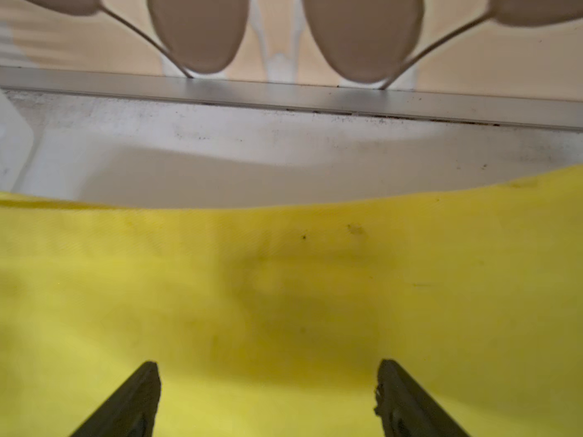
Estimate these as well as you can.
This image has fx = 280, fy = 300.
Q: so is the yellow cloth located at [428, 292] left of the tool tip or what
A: Nope
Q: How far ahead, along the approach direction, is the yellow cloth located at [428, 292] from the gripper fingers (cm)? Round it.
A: About 4 cm
